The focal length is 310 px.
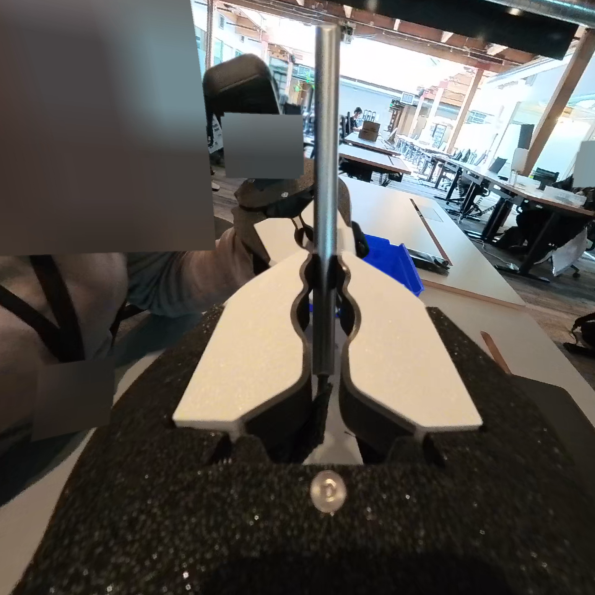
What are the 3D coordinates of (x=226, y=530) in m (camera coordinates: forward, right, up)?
(0.049, -0.010, -0.034)

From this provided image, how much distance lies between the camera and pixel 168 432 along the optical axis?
67 millimetres

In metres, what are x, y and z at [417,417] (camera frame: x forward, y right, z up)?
(0.065, 0.026, -0.025)

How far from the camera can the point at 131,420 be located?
0.227 feet

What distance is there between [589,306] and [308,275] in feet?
12.222

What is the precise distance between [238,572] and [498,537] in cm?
3.7

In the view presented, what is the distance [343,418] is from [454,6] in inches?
227.06

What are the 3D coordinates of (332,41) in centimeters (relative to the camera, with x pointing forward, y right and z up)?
(10.0, 1.3, 8.9)

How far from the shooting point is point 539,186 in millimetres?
3221

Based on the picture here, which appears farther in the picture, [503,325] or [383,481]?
[503,325]

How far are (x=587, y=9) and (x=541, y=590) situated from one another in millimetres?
5726

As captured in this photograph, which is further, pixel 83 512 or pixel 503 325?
pixel 503 325

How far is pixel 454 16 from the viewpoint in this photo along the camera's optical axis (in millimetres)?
3753

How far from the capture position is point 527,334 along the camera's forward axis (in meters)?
0.637

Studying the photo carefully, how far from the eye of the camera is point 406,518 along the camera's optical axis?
48mm

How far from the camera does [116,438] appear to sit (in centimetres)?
6.6

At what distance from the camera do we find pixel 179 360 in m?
0.081

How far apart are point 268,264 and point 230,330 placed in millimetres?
123

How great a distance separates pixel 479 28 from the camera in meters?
3.755
